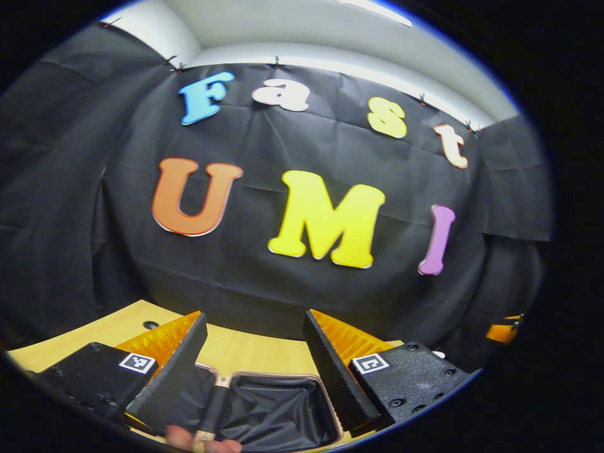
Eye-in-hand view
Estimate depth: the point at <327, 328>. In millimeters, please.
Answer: Approx. 112 millimetres
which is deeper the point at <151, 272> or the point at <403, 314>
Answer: The point at <403, 314>
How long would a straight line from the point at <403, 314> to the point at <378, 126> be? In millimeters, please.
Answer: Approx. 774 millimetres
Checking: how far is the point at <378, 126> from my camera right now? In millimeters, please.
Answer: Approx. 634 millimetres
